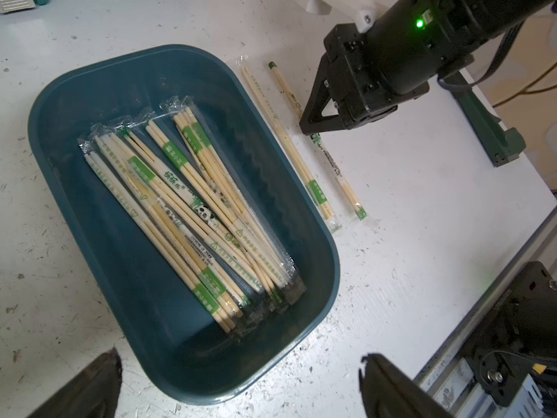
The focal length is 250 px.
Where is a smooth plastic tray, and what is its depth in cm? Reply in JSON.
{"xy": [202, 367], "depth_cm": 20.3}
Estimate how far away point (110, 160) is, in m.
0.230
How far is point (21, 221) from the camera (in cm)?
21.0
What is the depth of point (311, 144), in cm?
30.7
